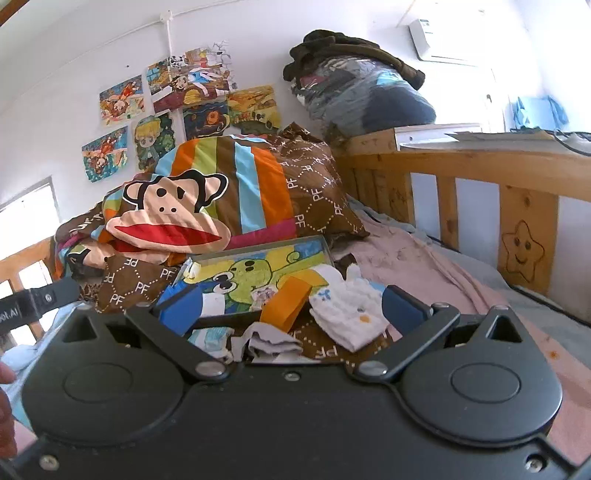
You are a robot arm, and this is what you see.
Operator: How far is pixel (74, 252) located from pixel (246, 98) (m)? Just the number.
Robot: 1.146
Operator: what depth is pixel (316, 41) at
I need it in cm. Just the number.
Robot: 109.1
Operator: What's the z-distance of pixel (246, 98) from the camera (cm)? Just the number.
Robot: 135.7
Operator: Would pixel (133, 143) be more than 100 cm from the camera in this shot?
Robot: Yes.
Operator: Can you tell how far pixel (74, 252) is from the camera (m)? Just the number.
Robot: 0.585
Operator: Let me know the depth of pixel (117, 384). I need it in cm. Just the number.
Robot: 4.4
